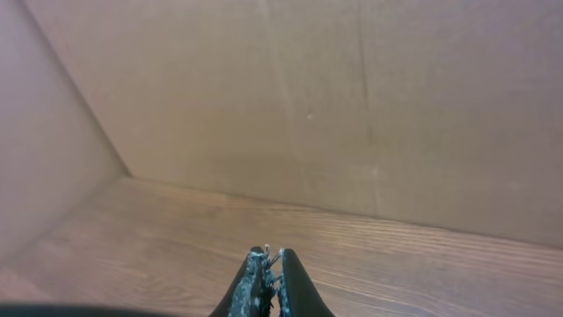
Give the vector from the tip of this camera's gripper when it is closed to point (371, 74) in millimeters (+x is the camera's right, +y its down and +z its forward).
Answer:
(132, -152, 309)

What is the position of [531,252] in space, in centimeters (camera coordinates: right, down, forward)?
(37.8, 14.3, 42.3)

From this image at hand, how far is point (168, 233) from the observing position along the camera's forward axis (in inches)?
26.76

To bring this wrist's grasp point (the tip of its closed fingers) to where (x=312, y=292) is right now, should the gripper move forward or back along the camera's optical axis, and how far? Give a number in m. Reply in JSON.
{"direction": "back", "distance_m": 0.030}

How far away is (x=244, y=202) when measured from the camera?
2.301 feet

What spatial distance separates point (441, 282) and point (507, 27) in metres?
0.35

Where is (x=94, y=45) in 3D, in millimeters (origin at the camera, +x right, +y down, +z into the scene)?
(-429, -259, 658)

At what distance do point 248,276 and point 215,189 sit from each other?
0.72 meters

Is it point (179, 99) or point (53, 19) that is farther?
point (53, 19)

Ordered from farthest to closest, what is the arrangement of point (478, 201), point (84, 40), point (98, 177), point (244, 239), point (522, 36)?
point (98, 177) → point (84, 40) → point (244, 239) → point (478, 201) → point (522, 36)

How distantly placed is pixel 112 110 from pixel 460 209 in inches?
33.53

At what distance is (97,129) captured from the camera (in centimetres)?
91.7

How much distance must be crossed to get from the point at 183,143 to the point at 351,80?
460mm

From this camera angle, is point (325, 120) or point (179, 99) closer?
point (325, 120)

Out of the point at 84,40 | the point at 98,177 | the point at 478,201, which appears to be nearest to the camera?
the point at 478,201

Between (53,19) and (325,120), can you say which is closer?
(325,120)

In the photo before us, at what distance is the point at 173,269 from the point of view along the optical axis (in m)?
0.58

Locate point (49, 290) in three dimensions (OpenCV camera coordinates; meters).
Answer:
(-0.510, 0.296, 0.629)

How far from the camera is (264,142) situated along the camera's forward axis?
0.58 metres

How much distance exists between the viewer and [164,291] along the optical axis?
54.2cm

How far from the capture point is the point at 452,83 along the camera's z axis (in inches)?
14.24

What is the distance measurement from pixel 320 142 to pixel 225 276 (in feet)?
1.01

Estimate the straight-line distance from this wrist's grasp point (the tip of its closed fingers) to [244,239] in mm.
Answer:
529

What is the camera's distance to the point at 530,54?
310 mm

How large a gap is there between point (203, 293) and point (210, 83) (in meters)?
0.39

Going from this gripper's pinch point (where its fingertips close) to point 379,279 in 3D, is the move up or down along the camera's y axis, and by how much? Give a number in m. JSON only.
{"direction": "down", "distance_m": 0.160}

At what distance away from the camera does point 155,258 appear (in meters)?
0.62
